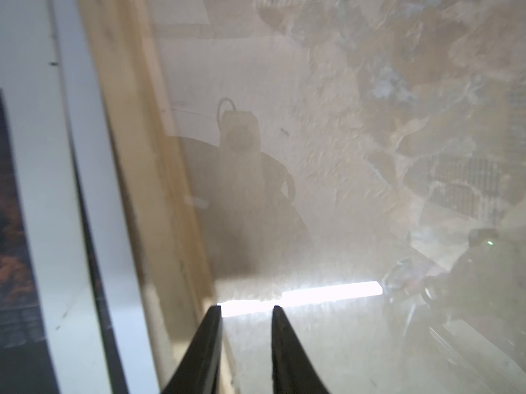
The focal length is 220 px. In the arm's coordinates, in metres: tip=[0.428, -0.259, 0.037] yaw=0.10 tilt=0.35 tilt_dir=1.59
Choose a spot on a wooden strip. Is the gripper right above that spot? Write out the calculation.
Wooden strip: pixel (175, 264)
Where the gripper would land: (242, 291)
Offset right in the image: about -0.029 m
Offset up in the image: about 0.022 m
Image right, in the arm's axes = (cos(yaw), sin(yaw)) = (cos(0.10), sin(0.10)) = (0.995, 0.100)
Image up, in the arm's axes = (-sin(yaw), cos(yaw)) = (-0.100, 0.995)
Move = offset right * image right + offset up * image up = -0.029 * (0.995, 0.100) + 0.022 * (-0.100, 0.995) = (-0.031, 0.019) m
Goal = tip + move = (0.428, -0.259) + (-0.031, 0.019) = (0.397, -0.240) m
Length of the move = sqrt((-0.031)^2 + 0.019^2) = 0.036 m
Lined up (within 0.02 m)? 0.036 >= 0.02, so no
